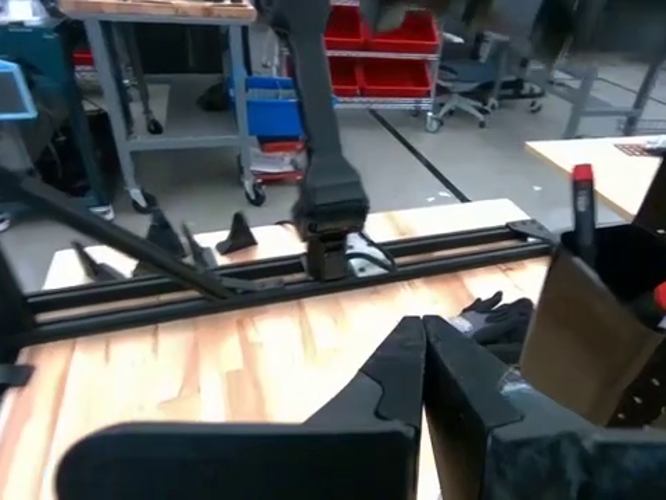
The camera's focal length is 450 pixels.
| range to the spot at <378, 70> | 337.3 centimetres |
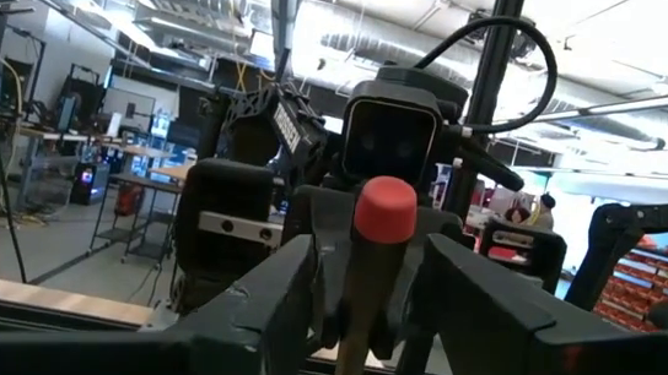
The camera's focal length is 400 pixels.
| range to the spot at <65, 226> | 385.3 centimetres |
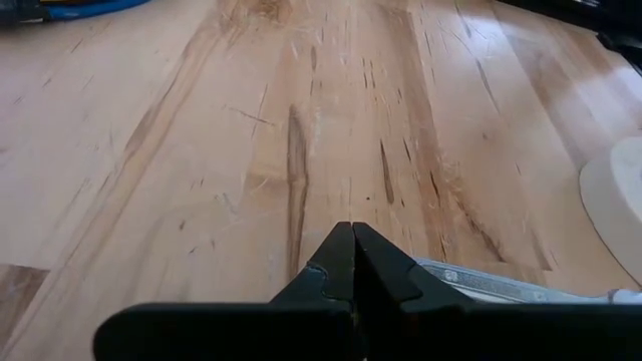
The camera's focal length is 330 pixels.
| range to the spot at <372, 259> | 7.8 centimetres |
